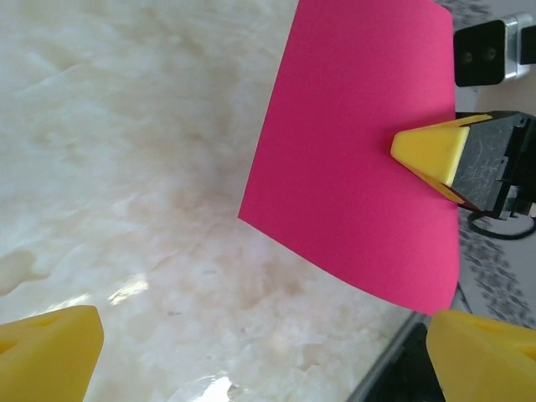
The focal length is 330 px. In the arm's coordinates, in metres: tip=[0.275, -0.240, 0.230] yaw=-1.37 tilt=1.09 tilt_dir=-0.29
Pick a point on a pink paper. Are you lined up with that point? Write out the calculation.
Pink paper: at (365, 74)
Where the gripper would land if lowered straight down: (68, 342)
Gap right in the picture ≈ 0.071 m
Gap up in the picture ≈ 0.141 m
Picture right, in the arm's axes = (cos(yaw), sin(yaw)) = (cos(-1.37), sin(-1.37)) = (0.199, -0.980)
Picture up, in the arm's axes = (-sin(yaw), cos(yaw)) = (0.980, 0.199)
Move = gap right * picture right + gap up * picture up = 0.071 * (0.199, -0.980) + 0.141 * (0.980, 0.199) = (0.152, -0.042) m
Target = tip + move = (0.275, -0.240) + (0.152, -0.042) = (0.427, -0.282) m
Length of the move = sqrt(0.152^2 + (-0.042)^2) = 0.158 m
Lined up (within 0.02 m)? 0.158 >= 0.02, so no
